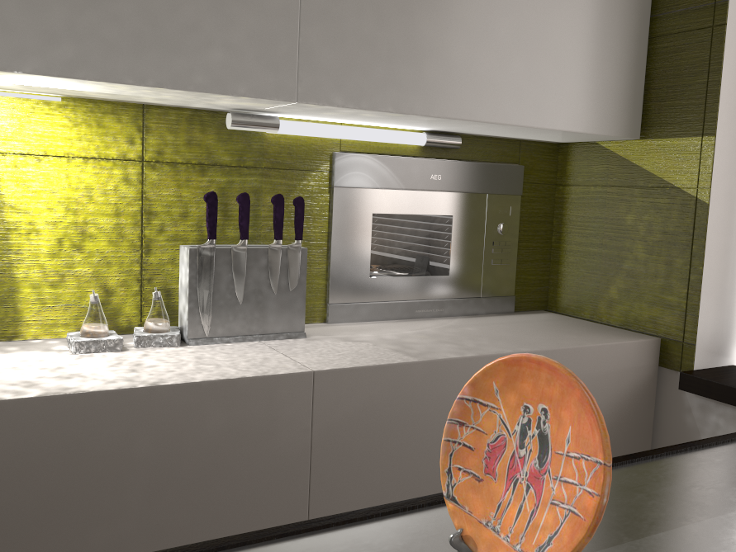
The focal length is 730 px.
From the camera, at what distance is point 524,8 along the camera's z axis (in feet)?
5.92

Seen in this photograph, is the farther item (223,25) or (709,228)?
(709,228)

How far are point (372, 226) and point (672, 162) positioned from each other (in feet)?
2.75

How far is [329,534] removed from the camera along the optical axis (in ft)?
2.29

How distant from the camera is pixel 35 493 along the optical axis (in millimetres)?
1253

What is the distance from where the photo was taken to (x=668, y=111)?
1999 mm

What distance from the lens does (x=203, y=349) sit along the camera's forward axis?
5.37 ft

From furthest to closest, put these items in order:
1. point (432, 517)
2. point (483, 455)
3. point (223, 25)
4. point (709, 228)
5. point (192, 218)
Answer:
point (709, 228) > point (192, 218) > point (223, 25) > point (432, 517) > point (483, 455)

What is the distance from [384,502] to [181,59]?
3.35 ft

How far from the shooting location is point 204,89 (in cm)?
144

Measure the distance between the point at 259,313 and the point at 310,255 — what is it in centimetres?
28

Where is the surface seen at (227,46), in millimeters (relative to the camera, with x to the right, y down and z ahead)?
(-279, -455, 1449)

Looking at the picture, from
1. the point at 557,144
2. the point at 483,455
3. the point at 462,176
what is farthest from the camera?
the point at 557,144

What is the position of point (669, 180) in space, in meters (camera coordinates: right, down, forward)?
(0.82, -0.26, 2.00)

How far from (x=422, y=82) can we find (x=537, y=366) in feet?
3.87

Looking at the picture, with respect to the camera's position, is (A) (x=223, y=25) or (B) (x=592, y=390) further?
(B) (x=592, y=390)

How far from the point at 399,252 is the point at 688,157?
2.68ft

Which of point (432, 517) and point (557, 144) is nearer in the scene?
point (432, 517)

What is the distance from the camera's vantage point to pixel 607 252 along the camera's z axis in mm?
2195

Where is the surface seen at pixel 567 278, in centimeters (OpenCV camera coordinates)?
(64, 1, 234)

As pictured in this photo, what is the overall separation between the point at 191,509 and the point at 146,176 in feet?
2.56

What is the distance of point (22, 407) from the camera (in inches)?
48.2

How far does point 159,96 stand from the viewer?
1.54 m
